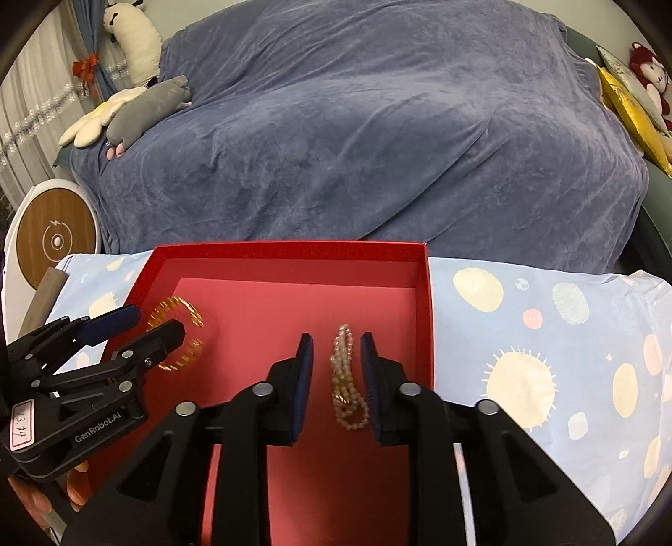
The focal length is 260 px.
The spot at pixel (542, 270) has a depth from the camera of 191 mm.
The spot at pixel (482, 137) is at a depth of 462 mm.
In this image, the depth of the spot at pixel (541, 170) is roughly 447 mm.
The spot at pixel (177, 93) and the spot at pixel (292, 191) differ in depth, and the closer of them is the spot at pixel (292, 191).
